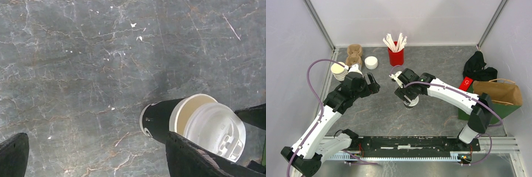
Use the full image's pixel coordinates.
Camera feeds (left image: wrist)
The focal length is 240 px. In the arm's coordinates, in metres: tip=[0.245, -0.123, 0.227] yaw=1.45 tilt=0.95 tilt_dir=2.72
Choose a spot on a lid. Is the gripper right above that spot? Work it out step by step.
Lid: pixel (214, 133)
Spot straight below the gripper: (40, 121)
Gap right in the image ≈ 0.193 m
Gap up in the image ≈ -0.013 m
Image right, in the arm's axes = (cos(yaw), sin(yaw)) = (cos(1.45), sin(1.45)) = (0.121, 0.993)
Image up, in the arm's axes = (-sin(yaw), cos(yaw)) = (-0.993, 0.121)
Move = gap right × image right + gap up × image up = 0.193 × (0.121, 0.993) + (-0.013) × (-0.993, 0.121) = (0.036, 0.190) m
New position = tip + move = (0.245, -0.123) + (0.036, 0.190) = (0.281, 0.067) m
Distance to move = √(0.036² + 0.190²) = 0.193 m
Lined up (within 0.02 m)? 0.193 ≥ 0.02, so no
